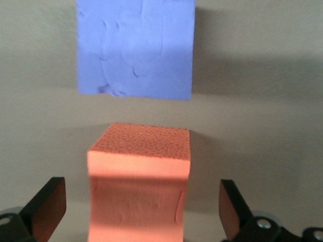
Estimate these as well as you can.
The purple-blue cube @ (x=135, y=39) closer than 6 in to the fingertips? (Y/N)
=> Y.
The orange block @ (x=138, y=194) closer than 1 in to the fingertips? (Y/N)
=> Y.
